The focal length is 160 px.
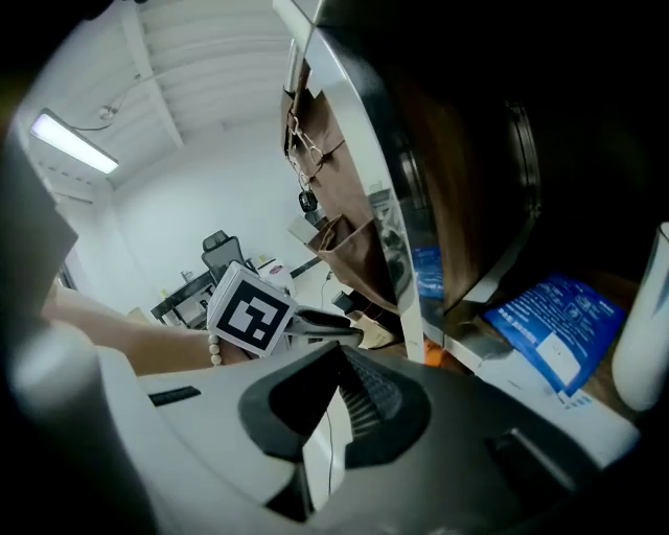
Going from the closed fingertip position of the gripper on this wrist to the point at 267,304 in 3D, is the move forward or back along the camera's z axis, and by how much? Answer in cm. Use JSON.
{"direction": "forward", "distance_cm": 3.0}

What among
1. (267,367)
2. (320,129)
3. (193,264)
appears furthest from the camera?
(193,264)

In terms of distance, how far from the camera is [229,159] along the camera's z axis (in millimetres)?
1759

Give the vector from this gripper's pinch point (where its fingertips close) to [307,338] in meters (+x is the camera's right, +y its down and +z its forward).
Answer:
(-0.026, 0.031, 0.067)

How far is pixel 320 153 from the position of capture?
0.513ft

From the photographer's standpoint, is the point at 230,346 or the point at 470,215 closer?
the point at 470,215

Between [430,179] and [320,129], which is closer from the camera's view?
[430,179]

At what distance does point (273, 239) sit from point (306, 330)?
7.615 feet

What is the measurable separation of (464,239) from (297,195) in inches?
101.34

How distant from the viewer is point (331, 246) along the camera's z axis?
0.232 metres

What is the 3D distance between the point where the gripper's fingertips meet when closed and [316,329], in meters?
0.077

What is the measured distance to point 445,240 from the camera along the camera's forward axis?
10.8cm

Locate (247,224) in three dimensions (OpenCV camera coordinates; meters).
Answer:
(-1.269, -0.604, 2.043)

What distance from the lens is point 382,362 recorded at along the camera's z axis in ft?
0.253

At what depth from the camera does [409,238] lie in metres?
0.080

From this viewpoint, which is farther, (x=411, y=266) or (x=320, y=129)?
(x=320, y=129)

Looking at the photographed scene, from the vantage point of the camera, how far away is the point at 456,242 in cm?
11.4

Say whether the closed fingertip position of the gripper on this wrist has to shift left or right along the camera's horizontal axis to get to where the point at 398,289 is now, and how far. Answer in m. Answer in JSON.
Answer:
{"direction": "right", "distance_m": 0.051}

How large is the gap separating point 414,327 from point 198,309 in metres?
2.678

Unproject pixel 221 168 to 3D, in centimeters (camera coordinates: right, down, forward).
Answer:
(-162.9, -138.6, 173.2)

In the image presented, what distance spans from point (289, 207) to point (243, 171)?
2.859 feet

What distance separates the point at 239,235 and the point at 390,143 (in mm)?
2424

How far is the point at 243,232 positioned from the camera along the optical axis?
6.654 feet

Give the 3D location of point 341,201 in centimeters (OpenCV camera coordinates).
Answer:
(0.7, -9.4, 21.6)

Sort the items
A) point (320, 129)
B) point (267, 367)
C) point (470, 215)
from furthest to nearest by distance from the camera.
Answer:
point (320, 129) → point (470, 215) → point (267, 367)

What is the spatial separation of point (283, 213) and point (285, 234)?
322mm

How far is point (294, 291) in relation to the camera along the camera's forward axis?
79.35 inches
